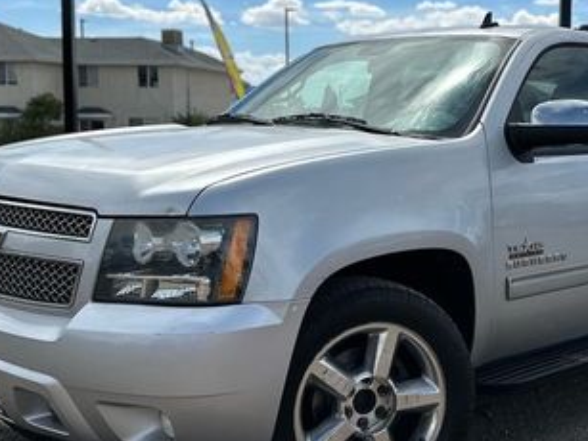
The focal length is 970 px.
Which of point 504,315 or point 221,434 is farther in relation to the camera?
point 504,315

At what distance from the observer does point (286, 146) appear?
344 cm

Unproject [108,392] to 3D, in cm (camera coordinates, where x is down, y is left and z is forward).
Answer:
(51, 55, 300)

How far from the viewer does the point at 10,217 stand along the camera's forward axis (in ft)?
11.2

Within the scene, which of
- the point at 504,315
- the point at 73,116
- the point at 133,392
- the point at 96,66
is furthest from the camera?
the point at 96,66

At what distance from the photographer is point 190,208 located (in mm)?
2993

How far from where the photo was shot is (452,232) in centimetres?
352

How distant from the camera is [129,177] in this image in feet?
10.3

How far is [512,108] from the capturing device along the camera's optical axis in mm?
3911

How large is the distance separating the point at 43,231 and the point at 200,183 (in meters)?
0.59

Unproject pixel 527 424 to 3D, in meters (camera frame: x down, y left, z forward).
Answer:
(0.95, -1.09, 4.49)

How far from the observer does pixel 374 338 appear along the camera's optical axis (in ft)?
11.0

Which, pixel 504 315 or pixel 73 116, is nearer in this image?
pixel 504 315

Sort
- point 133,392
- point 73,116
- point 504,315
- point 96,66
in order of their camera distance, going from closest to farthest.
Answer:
point 133,392 → point 504,315 → point 73,116 → point 96,66

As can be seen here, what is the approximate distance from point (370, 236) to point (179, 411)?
0.85m

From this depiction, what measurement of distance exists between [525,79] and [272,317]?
5.61 feet

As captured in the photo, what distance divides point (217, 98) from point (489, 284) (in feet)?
177

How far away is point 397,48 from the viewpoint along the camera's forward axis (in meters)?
4.53

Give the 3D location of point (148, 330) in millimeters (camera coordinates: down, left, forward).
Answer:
(324, 426, 2929)

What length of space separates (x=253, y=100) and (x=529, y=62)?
4.76 ft

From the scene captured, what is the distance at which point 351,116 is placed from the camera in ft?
13.6

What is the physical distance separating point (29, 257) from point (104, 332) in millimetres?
477

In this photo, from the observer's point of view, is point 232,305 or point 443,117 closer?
point 232,305
